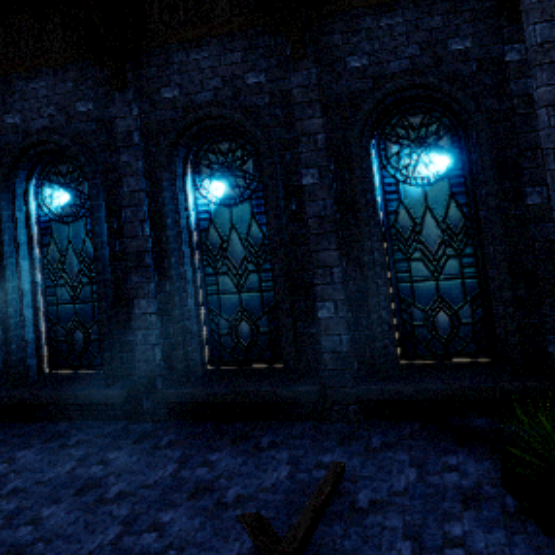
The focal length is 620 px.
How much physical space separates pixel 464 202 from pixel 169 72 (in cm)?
492

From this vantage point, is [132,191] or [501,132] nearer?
[501,132]

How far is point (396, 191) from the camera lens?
9265 millimetres

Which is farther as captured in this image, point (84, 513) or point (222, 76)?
point (222, 76)

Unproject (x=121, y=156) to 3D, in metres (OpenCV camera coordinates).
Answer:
(-2.54, -2.00, 9.76)

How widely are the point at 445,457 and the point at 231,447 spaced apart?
110 inches

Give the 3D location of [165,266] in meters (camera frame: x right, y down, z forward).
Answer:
(-1.78, -0.25, 9.94)

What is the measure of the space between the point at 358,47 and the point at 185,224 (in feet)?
12.5

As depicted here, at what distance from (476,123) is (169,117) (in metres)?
4.60

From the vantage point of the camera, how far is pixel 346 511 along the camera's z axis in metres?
7.17

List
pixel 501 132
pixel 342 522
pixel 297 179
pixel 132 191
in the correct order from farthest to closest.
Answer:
pixel 132 191, pixel 297 179, pixel 501 132, pixel 342 522

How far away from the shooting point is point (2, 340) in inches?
429

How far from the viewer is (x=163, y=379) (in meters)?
10.2

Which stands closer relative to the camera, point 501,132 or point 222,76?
point 501,132

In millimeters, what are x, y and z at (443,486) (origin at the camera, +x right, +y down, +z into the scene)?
(1777, 2137, 7497)

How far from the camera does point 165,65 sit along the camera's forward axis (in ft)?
30.8

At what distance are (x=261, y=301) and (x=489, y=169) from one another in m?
3.99

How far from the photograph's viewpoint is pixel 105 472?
28.5ft

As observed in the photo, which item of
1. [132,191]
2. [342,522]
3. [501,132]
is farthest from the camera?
[132,191]

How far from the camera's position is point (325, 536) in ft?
22.1

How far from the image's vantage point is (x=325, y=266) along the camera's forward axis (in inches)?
364

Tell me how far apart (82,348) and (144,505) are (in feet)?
13.1

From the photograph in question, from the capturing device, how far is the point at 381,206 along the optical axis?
368 inches
